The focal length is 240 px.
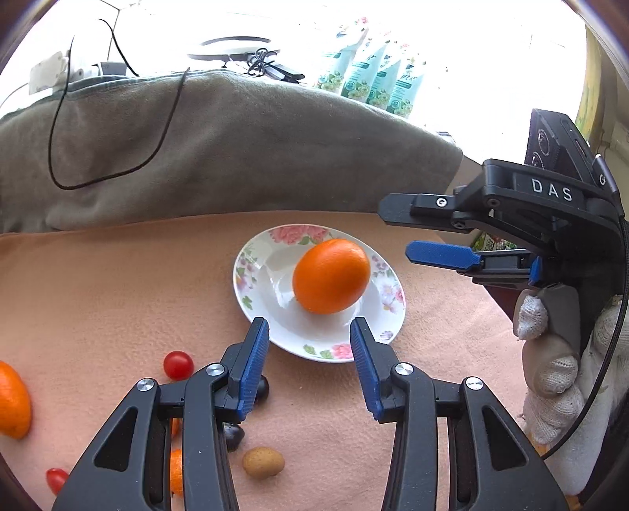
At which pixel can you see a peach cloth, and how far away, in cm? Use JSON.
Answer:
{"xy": [118, 283], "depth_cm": 19.4}

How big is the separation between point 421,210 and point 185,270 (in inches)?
9.04

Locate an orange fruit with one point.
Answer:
(11, 401)

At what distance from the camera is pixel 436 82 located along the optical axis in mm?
956

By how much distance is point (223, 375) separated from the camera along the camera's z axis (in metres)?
0.074

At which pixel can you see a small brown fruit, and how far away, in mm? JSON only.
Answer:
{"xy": [263, 462], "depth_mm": 110}

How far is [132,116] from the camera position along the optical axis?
6.57 inches

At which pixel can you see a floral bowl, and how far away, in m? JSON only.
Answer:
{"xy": [387, 314], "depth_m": 0.235}

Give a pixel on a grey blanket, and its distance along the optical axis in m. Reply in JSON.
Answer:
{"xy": [236, 149], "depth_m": 0.238}

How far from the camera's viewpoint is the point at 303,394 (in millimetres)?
174

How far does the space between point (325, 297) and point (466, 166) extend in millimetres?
468

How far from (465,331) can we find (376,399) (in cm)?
27.4

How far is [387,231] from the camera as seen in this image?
39.5 cm

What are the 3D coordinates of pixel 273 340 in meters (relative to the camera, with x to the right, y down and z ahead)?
(-0.028, 0.060, 0.175)

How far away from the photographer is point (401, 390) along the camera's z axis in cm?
6.9

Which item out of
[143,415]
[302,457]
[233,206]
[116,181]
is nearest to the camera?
[143,415]

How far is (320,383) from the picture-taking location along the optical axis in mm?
185

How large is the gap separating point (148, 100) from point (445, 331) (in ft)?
1.421

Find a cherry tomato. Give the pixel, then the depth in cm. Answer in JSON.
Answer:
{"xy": [178, 365], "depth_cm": 14.8}

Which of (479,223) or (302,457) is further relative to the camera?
(302,457)

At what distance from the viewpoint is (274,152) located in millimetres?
263

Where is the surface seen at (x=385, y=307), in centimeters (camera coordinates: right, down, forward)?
(8.0, 4.9, 24.4)

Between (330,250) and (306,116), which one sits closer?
(330,250)
